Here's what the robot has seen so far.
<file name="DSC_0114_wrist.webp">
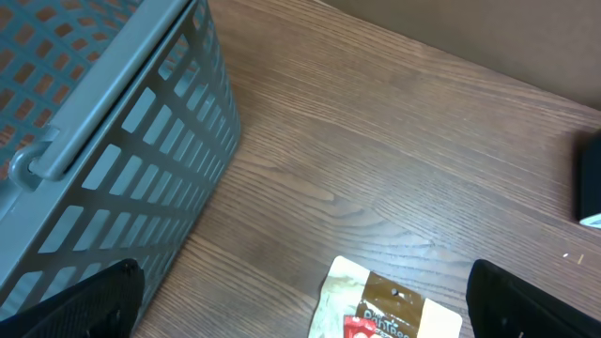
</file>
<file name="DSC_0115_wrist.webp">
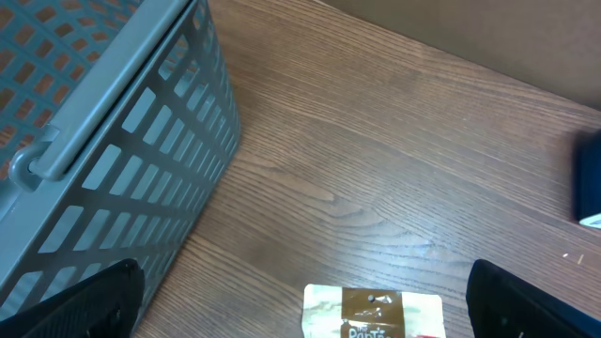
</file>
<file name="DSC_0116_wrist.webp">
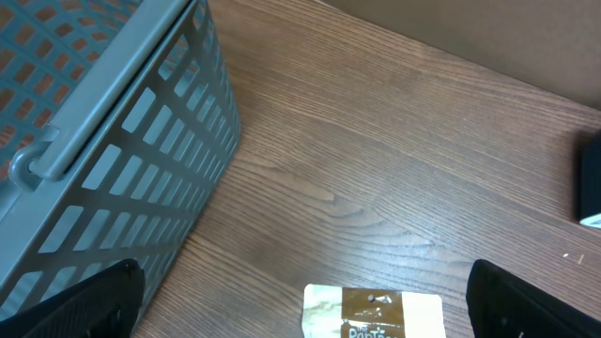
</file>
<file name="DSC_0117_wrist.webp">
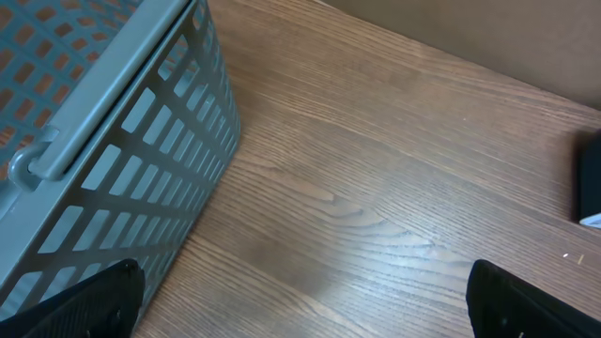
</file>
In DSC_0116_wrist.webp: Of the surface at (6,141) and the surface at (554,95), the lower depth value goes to the surface at (6,141).
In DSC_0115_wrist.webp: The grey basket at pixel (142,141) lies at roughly 180 mm from the camera.
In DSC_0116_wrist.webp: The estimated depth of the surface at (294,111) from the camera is 419 mm.
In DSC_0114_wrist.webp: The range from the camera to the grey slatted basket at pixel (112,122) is 147 mm.
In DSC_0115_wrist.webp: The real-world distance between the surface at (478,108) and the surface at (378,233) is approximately 218 mm.
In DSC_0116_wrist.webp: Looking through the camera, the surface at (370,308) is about 351 mm away.
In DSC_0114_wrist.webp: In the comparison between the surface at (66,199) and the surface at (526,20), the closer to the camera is the surface at (66,199).
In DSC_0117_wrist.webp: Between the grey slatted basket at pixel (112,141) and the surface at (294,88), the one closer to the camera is the grey slatted basket at pixel (112,141).
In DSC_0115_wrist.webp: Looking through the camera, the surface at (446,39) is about 420 mm away.
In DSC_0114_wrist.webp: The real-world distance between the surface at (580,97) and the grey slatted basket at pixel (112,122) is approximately 526 mm.
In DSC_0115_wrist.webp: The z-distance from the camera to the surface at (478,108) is 409 mm.
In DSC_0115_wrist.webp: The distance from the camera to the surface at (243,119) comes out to 420 mm.
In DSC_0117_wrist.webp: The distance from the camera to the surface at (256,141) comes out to 411 mm.
